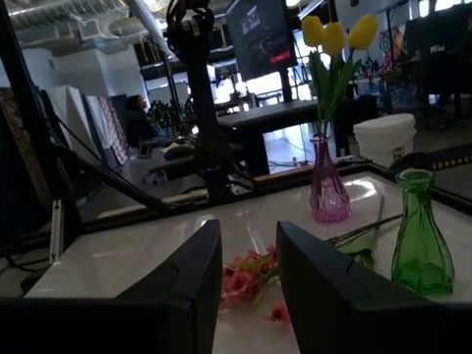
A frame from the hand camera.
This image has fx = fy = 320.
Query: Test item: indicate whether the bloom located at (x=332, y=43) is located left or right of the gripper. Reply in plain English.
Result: Right, as far as I can tell.
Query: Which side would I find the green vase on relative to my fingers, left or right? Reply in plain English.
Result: Hmm, right.
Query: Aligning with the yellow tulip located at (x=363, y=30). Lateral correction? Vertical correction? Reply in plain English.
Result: The offset is 189 millimetres to the right and 93 millimetres up.
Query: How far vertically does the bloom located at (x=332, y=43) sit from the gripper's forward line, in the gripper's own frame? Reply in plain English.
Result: Go 77 millimetres up.
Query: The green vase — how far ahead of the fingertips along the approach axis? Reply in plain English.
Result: Approximately 190 millimetres.
